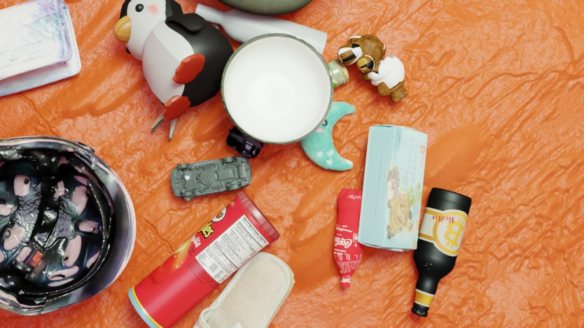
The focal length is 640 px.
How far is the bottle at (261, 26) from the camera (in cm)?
95.7
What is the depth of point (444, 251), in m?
0.90
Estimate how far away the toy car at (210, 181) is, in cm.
94.5
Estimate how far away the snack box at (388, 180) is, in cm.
92.4
